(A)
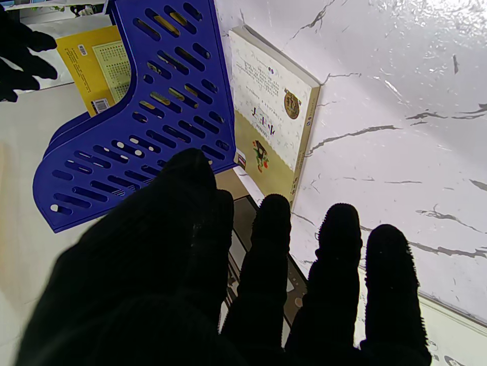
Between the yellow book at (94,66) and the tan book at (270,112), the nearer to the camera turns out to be the tan book.
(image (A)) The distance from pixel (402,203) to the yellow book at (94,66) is 0.485 meters.
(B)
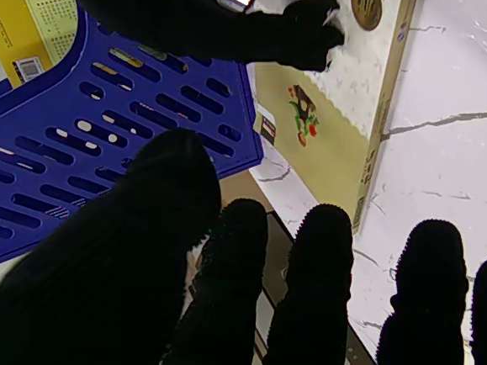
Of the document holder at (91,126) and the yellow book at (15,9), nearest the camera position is the document holder.
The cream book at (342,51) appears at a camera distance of 0.273 meters.
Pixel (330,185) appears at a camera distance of 0.345 meters.
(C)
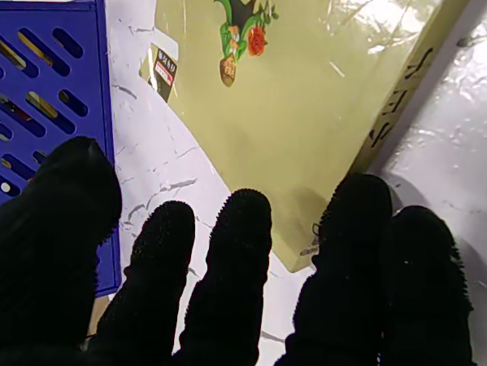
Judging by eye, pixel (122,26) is 0.308 meters from the camera.
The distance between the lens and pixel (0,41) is 0.309 meters.
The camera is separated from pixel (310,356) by 0.101 meters.
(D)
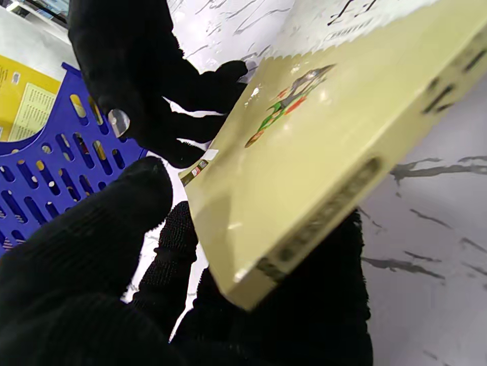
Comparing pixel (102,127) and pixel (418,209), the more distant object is pixel (102,127).
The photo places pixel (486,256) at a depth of 0.093 meters.
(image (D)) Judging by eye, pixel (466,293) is 0.093 meters from the camera.
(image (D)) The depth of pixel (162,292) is 0.109 meters.
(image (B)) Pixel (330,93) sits 0.303 meters from the camera.
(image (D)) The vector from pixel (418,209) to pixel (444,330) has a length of 0.040 meters.
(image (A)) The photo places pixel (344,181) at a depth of 0.255 meters.
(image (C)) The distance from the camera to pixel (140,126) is 0.310 meters.
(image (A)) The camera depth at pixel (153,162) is 0.422 meters.
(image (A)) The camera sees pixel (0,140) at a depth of 0.870 meters.
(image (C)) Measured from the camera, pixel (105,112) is 0.358 meters away.
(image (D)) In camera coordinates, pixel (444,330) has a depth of 0.093 meters.
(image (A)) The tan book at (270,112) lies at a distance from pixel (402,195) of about 0.170 meters.
